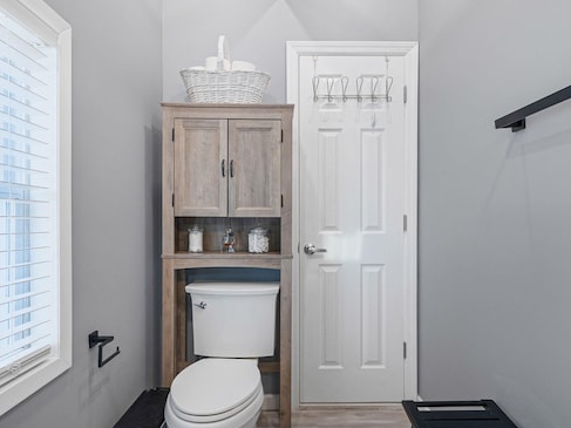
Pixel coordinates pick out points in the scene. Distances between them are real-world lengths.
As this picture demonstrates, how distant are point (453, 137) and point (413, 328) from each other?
115 cm

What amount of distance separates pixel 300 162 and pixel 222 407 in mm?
1406

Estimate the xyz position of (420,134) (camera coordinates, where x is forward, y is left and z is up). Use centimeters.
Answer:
(226, -81, 48)

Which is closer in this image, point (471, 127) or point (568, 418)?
point (568, 418)

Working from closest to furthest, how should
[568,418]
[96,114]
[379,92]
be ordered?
[568,418] < [96,114] < [379,92]

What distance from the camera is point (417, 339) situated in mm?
2252

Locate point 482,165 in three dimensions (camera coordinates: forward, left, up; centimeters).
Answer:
(153, -81, 20)

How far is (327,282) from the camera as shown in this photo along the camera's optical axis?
7.51ft

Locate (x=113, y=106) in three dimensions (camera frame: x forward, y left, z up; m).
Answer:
(1.64, 0.74, 0.46)

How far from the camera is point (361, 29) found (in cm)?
230

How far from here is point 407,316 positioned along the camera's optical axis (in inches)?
89.3

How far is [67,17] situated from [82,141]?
41cm

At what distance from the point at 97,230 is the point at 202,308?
0.74m

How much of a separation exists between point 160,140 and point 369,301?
5.21 ft

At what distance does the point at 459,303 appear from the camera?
1717mm

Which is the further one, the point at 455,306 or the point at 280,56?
the point at 280,56

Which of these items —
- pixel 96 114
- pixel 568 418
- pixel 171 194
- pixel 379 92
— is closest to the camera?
pixel 568 418

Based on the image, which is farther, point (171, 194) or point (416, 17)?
point (416, 17)

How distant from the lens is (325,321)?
7.48 ft

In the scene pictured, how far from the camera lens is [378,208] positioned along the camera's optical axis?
90.5 inches

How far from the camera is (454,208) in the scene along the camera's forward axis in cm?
179

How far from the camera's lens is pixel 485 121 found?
151 cm

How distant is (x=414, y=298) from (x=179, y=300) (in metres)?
1.40
